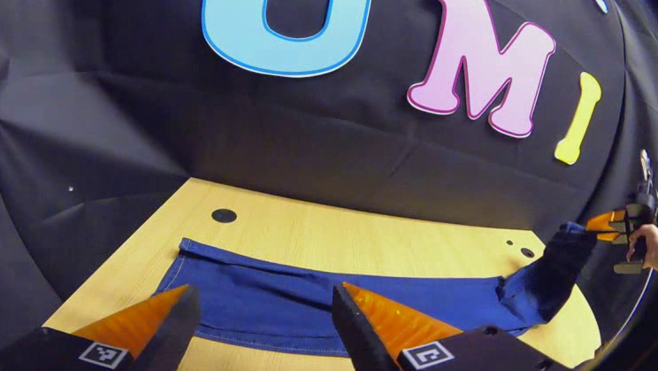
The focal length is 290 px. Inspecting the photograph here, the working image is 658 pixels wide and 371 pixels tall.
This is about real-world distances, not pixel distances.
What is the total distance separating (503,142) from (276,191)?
1.822 ft

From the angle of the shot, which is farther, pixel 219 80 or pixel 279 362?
pixel 219 80

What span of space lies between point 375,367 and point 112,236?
694 mm

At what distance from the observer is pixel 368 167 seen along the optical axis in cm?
61.1

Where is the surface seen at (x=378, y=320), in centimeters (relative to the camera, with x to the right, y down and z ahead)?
(2.6, 6.9, 11.5)

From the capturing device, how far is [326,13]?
1.282ft

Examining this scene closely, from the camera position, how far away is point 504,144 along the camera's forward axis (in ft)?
1.782

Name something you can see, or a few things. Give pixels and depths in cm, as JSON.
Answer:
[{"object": "black cloth wall", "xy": [128, 103], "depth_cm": 48.3}]

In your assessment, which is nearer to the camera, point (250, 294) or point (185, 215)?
point (250, 294)

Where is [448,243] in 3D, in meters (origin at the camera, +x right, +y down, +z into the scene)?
(0.309, 0.170, 0.665)

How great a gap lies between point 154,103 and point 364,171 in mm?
490

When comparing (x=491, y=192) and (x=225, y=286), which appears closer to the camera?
(x=225, y=286)

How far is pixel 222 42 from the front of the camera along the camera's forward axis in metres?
0.404

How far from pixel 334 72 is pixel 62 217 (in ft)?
2.388

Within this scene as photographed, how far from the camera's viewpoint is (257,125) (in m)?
0.542

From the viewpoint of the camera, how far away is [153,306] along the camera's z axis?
106mm

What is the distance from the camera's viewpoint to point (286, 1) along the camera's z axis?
1.218 feet

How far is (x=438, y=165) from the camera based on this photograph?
594 mm
